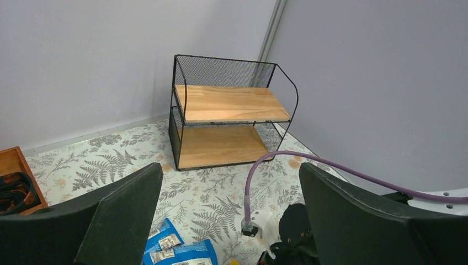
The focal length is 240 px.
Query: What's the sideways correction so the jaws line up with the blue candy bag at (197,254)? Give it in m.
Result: Left: 0.072 m.
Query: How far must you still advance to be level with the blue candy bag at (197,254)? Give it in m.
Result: 0.036 m.
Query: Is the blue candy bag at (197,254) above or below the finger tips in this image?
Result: Below.
